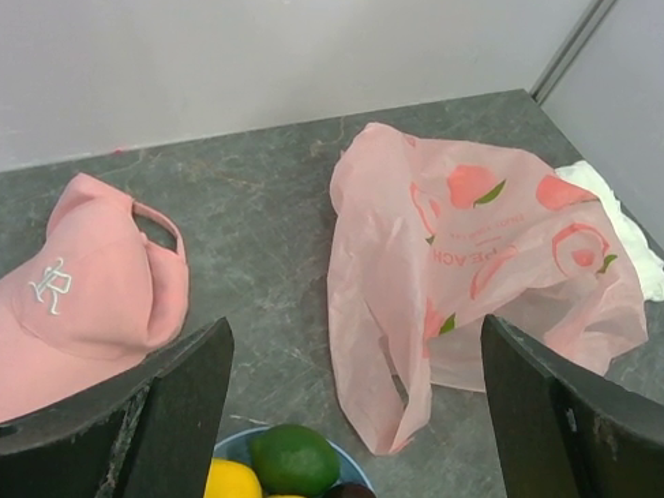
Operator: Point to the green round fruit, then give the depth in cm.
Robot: [295, 457], 47.0 cm
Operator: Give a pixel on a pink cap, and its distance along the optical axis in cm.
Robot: [67, 295], 47.3 cm
